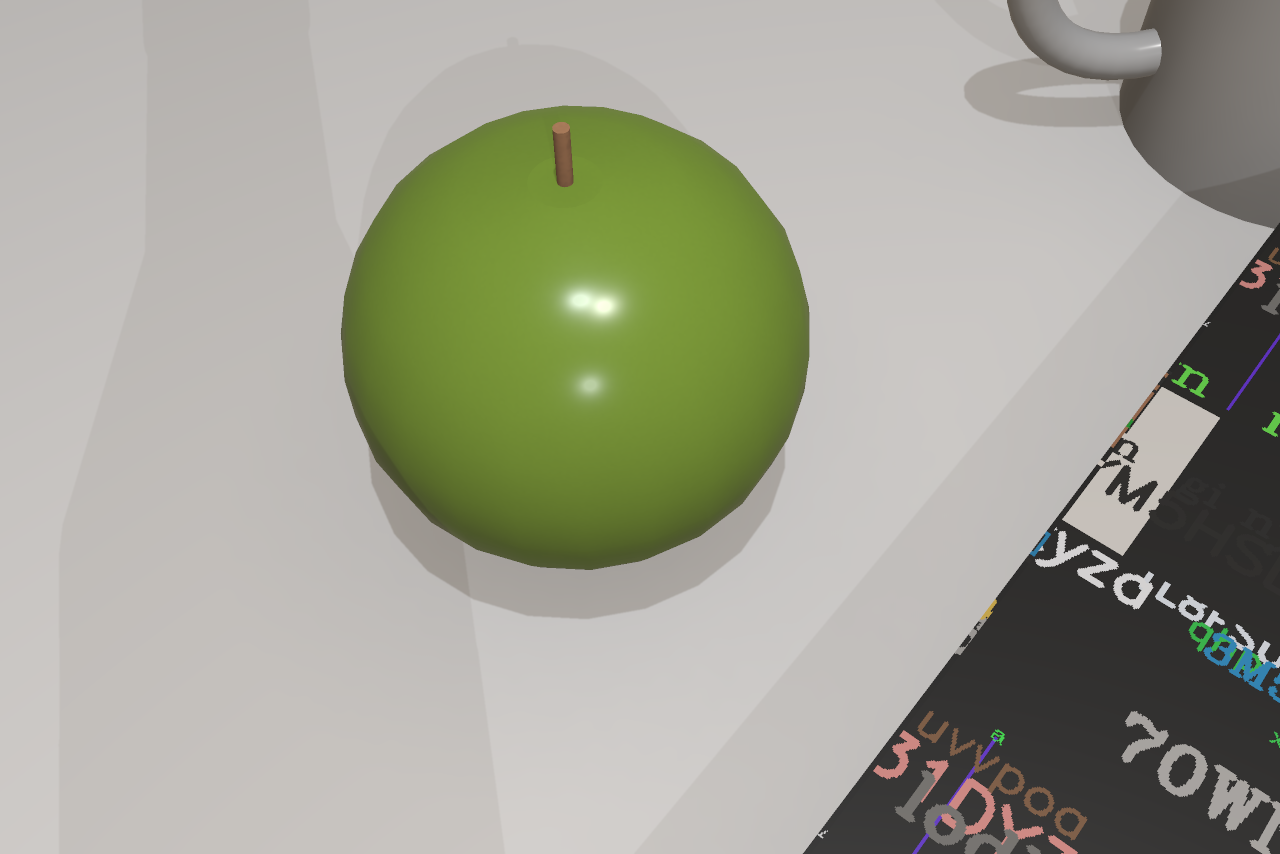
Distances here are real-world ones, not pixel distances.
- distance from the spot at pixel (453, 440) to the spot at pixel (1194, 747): 0.12 m
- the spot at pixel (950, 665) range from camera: 0.20 m
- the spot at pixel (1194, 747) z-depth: 0.19 m
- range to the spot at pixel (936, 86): 0.32 m
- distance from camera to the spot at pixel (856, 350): 0.27 m
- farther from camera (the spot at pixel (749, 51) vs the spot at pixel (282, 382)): The spot at pixel (749, 51)
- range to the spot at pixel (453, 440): 0.19 m
